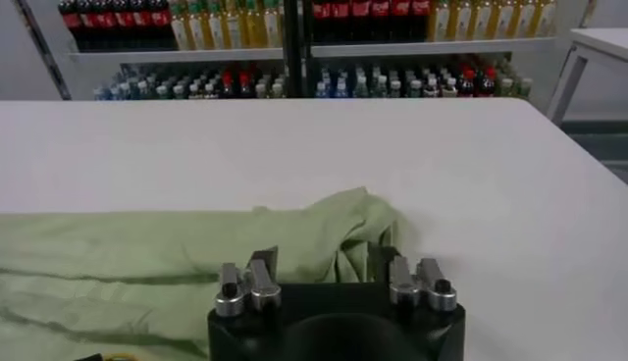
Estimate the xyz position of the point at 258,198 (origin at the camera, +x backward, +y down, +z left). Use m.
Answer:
(-0.389, 0.017, 0.071)

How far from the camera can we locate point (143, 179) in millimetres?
430

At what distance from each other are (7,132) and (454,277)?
0.730 m

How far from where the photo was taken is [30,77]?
6.716 feet

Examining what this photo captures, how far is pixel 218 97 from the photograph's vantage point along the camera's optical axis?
4.506 feet

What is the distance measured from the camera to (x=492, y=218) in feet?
1.143

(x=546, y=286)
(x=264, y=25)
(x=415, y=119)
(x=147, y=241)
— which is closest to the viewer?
(x=546, y=286)

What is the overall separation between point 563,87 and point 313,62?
0.888 metres

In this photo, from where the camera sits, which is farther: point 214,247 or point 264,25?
point 264,25

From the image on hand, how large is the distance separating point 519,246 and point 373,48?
104.9 cm

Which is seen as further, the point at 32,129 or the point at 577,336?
the point at 32,129

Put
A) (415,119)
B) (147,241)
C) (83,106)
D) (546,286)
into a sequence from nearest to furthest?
(546,286)
(147,241)
(415,119)
(83,106)

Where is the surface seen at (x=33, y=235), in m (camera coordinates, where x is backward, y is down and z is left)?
(-0.347, 0.055, 0.306)

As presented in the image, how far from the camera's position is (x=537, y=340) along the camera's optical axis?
0.797 ft

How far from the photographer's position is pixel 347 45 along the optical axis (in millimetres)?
1206

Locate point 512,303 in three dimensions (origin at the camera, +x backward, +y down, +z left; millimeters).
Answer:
(-266, 98, -161)

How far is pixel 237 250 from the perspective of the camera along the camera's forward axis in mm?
317

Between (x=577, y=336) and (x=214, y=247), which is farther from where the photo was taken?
(x=214, y=247)

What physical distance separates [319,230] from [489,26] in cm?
120.8

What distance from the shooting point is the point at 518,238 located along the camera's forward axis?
0.323 meters

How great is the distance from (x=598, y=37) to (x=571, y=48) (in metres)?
0.136

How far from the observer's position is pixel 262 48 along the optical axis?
1248mm

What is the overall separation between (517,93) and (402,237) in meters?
1.283
